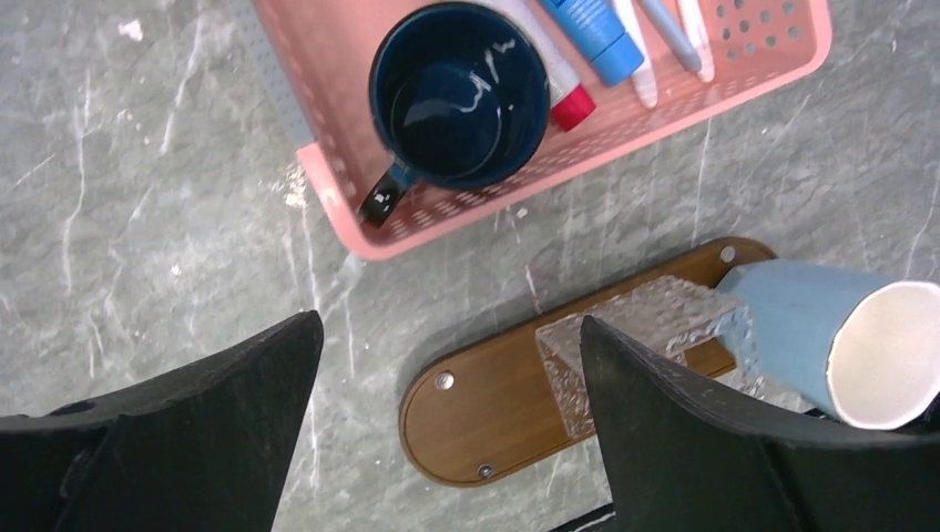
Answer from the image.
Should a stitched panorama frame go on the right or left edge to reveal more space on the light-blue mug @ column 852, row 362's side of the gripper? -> right
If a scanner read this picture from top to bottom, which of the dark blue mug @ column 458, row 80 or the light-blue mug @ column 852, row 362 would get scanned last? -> the light-blue mug
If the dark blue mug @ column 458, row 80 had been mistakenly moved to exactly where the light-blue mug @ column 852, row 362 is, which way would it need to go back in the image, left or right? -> left
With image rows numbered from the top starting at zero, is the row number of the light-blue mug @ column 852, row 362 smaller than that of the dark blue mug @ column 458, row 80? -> no
